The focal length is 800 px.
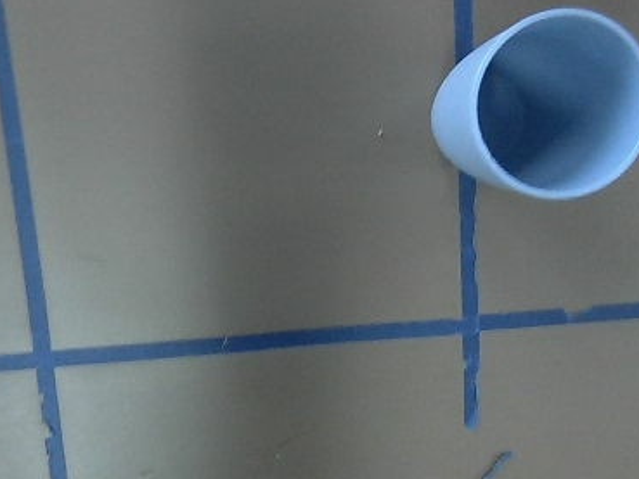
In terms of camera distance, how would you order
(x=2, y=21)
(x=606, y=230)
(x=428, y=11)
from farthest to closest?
1. (x=606, y=230)
2. (x=428, y=11)
3. (x=2, y=21)

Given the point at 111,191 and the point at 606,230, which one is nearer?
the point at 111,191

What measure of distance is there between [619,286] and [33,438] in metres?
0.351

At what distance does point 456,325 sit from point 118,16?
25.3cm

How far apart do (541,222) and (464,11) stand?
12.5cm

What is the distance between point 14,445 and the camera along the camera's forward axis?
1.459 ft

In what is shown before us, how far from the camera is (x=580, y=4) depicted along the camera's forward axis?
0.455 meters

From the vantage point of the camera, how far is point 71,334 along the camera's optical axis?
441 millimetres

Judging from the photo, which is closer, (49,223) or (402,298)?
(49,223)

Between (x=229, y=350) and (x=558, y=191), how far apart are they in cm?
19.8

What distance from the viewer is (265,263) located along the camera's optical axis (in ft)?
1.477

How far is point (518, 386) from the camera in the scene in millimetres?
479

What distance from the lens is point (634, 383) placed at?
0.488 metres

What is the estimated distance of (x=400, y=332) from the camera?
0.465 meters

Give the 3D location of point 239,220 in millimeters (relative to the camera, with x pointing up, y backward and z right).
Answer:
(10, -445, -44)

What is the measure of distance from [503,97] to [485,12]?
1.81 inches

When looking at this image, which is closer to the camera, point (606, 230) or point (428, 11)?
point (428, 11)

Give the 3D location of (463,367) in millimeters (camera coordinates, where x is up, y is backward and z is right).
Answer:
(-76, -473, 84)

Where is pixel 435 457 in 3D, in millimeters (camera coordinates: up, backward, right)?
(-131, -478, 70)

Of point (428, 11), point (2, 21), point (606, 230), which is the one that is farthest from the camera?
point (606, 230)

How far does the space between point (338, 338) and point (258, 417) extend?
0.066m

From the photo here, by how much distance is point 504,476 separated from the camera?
0.485 metres

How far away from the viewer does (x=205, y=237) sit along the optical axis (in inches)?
17.49
